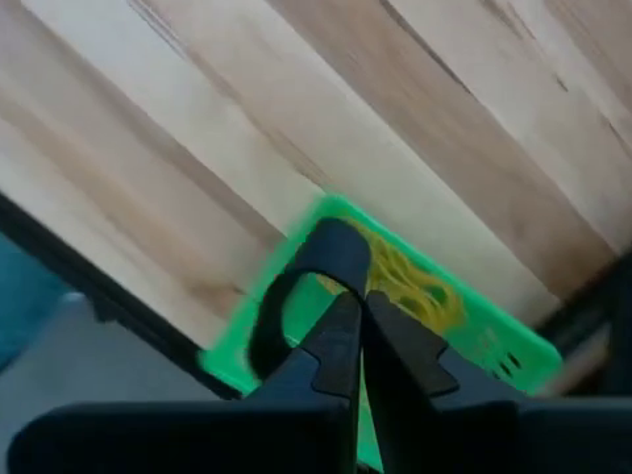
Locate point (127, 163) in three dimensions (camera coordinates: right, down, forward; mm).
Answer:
(-109, -42, 248)

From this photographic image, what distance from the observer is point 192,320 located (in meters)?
0.277

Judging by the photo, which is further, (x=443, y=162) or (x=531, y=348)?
(x=443, y=162)

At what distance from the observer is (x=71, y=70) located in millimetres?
233

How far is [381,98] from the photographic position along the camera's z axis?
9.24 inches

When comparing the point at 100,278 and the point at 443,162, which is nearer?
the point at 443,162

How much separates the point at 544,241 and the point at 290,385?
0.244 m

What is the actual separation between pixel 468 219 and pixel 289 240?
108mm

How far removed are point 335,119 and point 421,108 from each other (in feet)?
0.159

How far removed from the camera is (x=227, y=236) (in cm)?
26.0

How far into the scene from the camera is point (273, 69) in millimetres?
231

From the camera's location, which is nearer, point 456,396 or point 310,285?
point 456,396

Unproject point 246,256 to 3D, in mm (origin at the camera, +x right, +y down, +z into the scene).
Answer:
(-42, 12, 263)

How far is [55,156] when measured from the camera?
0.247 meters

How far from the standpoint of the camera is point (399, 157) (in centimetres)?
24.4

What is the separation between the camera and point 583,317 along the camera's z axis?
0.255m

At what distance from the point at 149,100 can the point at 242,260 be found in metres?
0.105
